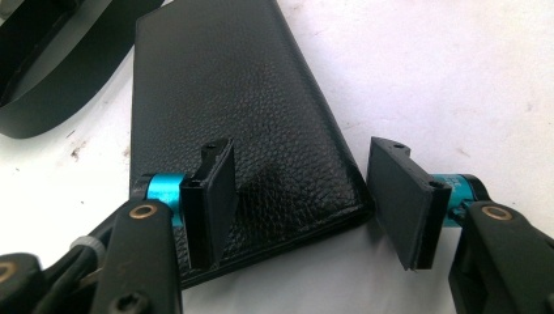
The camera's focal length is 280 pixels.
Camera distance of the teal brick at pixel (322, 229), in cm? Not in view
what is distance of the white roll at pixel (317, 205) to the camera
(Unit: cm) Not visible
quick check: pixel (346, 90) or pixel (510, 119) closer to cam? Pixel (510, 119)
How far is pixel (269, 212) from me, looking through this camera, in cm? Around 10.4 cm
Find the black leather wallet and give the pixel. (229, 98)
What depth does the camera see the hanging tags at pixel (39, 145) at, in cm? Not visible
